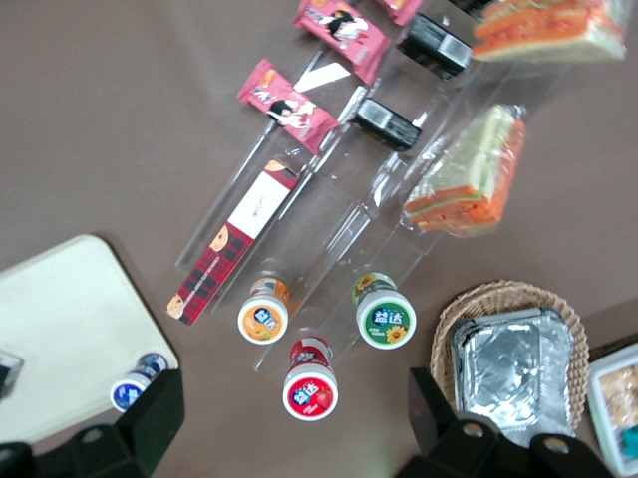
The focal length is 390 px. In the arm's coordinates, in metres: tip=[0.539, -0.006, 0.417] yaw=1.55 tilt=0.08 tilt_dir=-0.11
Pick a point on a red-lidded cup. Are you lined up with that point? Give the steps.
Red-lidded cup: at (310, 391)
Where the gripper would land: (319, 215)
Gap right in the picture ≈ -0.008 m
Gap up in the picture ≈ -0.139 m
Picture right, in the arm's axes = (cos(yaw), sin(yaw)) = (cos(1.55), sin(1.55)) = (0.021, 1.000)
Picture up, in the arm's axes = (-sin(yaw), cos(yaw)) = (-1.000, 0.021)
Move = gap right × picture right + gap up × picture up = -0.008 × (0.021, 1.000) + (-0.139) × (-1.000, 0.021) = (0.139, -0.011) m
Goal = tip + move = (0.539, -0.006) + (0.139, -0.011) = (0.678, -0.017) m
Length of the move = √(0.139² + (-0.011)²) = 0.139 m
Lined up (within 0.02 m)? 0.139 ≥ 0.02, so no
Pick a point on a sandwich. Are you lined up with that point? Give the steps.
Sandwich: at (549, 26)
Where the gripper would land: (319, 215)
Gap right in the picture ≈ 0.198 m
Gap up in the picture ≈ 0.187 m
Picture right, in the arm's axes = (cos(yaw), sin(yaw)) = (cos(1.55), sin(1.55)) = (0.021, 1.000)
Picture up, in the arm's axes = (-sin(yaw), cos(yaw)) = (-1.000, 0.021)
Move = gap right × picture right + gap up × picture up = 0.198 × (0.021, 1.000) + 0.187 × (-1.000, 0.021) = (-0.183, 0.202) m
Goal = tip + move = (0.539, -0.006) + (-0.183, 0.202) = (0.356, 0.196) m
Length of the move = √((-0.183)² + 0.202²) = 0.273 m
Lined up (within 0.02 m)? 0.273 ≥ 0.02, so no
